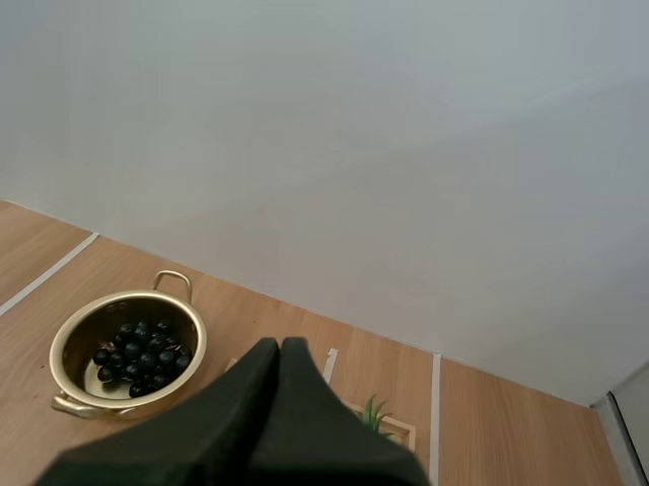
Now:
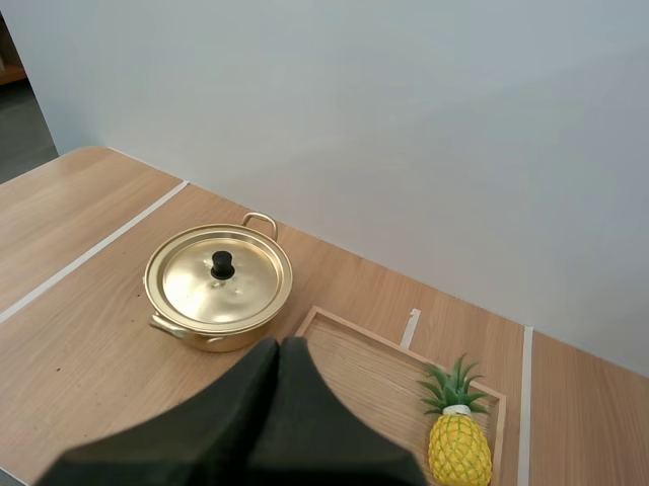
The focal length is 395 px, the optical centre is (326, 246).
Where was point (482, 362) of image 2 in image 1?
[394, 396]
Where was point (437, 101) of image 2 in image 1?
[334, 162]
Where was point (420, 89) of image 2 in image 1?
[317, 151]
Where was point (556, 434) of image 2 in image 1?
[461, 456]
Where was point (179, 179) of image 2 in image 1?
[88, 232]
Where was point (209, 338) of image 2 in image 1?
[120, 410]
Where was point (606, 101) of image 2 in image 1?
[474, 165]
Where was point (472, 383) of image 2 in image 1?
[384, 418]
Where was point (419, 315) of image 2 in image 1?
[336, 354]
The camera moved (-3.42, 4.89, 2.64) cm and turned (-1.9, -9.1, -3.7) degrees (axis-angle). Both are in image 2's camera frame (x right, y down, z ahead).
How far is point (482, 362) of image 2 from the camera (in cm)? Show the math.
Match in image 1: (394, 396)
Lens distortion: small
Without the rotation = (394, 396) rotated by (1.9, 9.1, 3.7) degrees = (450, 393)
Disparity in x = 450 - 482 = -32 px
Pixels from centre = 450 - 326 = 124 px
Depth = (focal length · move right - pixels from centre · move ahead) / disparity = (395 · (-3.42) - 124 · 2.64) / (-32) = (-1350.9 - 327.36) / (-32) = -1678.26 / (-32) = 52.4 cm
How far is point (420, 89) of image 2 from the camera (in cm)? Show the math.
Match in image 1: (317, 151)
Lens distortion: small
Without the rotation = (317, 151) rotated by (1.9, 9.1, 3.7) degrees = (387, 138)
Disparity in y = 138 - 89 = 49 px
Pixels from centre = 138 - 246 = -108 px
Depth = (focal length · move down - pixels from centre · move ahead) / disparity = (395 · 4.89 - (-108) · 2.64) / 49 = (1931.55 - (-285.12)) / 49 = 2216.67 / 49 = 45.2 cm
